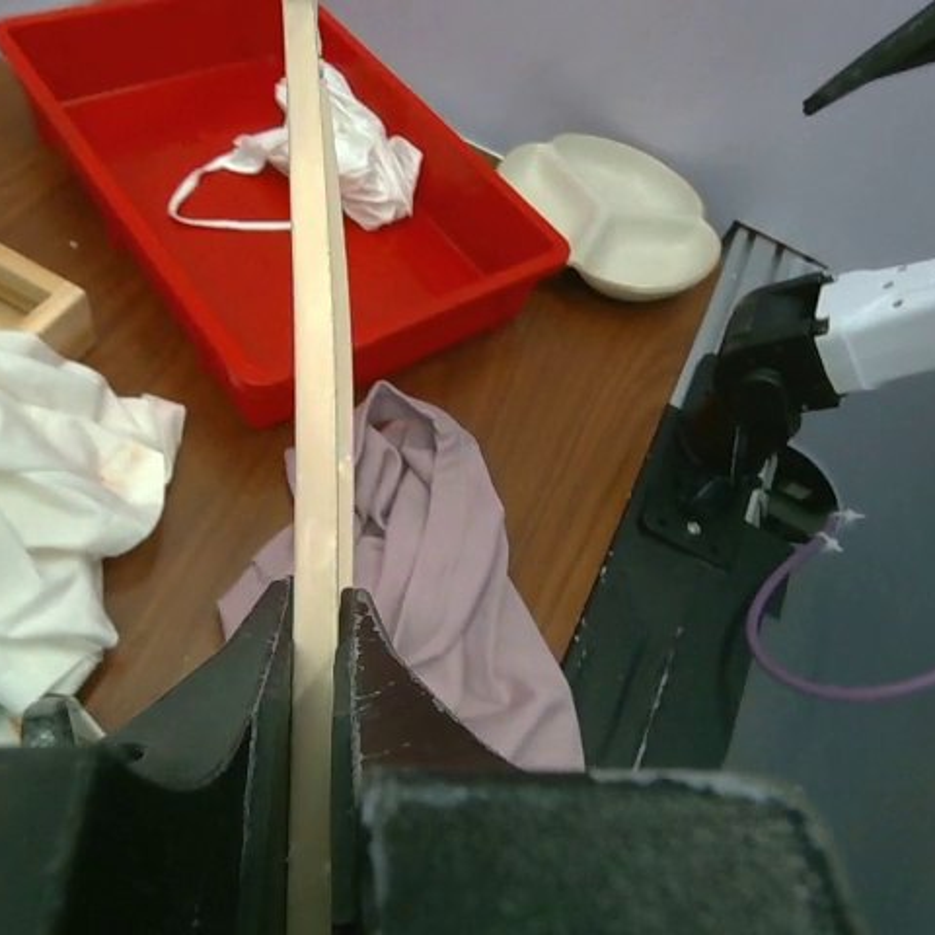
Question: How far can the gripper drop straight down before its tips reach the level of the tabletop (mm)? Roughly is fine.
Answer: 310 millimeters

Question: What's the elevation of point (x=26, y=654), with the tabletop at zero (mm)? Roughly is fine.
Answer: 39 millimeters

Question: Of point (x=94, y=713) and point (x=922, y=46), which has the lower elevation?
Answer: point (x=94, y=713)

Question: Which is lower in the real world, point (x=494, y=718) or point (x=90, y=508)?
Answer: point (x=494, y=718)

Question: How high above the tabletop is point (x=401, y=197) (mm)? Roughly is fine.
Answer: 32 millimeters

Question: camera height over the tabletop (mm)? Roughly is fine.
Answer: 448 millimeters

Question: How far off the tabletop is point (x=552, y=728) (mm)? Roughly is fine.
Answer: 23 millimeters

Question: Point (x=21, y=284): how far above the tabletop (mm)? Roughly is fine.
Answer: 43 millimeters

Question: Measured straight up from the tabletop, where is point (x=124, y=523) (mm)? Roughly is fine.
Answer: 45 millimeters

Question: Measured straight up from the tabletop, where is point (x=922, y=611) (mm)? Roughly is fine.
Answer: 0 millimeters

